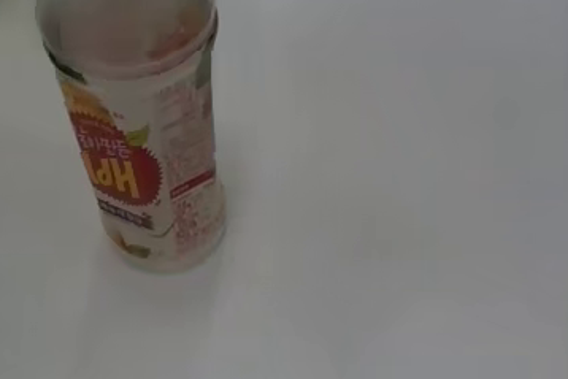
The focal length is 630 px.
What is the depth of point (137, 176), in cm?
27.0
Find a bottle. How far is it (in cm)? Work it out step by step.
Location: (134, 72)
Endpoints: (51, 61), (215, 6)
Size in pixels = √((215 − 51)² + (61 − 6)²) = 173 px
Real size ≈ 6.4 cm
Distance = focal length × real size / size in pixels = 630 × 6.4 / 173 = 23.3 cm
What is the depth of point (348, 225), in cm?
35.9
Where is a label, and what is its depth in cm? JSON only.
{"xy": [140, 170], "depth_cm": 26.5}
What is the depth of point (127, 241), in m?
0.323
